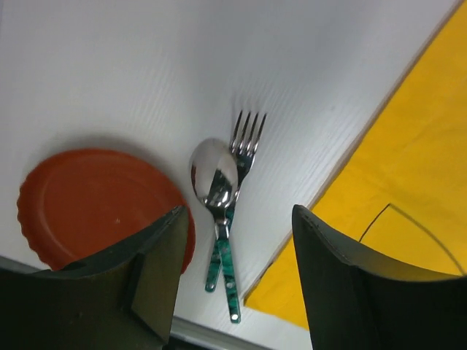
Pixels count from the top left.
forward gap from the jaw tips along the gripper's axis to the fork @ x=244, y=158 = 9.9 cm
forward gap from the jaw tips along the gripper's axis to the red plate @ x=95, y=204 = 7.9 cm
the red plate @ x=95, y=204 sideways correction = Left by 14.5 cm
